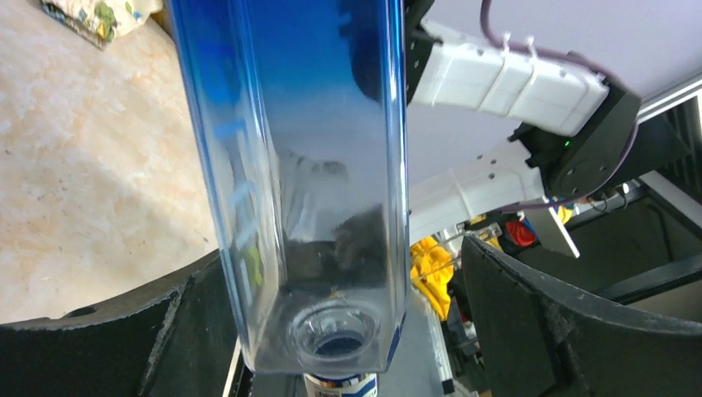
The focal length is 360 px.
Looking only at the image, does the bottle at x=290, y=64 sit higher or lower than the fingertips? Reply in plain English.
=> The bottle at x=290, y=64 is higher in the image.
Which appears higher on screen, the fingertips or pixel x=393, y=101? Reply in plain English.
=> Pixel x=393, y=101 is higher in the frame.
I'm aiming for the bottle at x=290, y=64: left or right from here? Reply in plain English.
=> To bring the tool in line with the bottle at x=290, y=64, nudge it left.
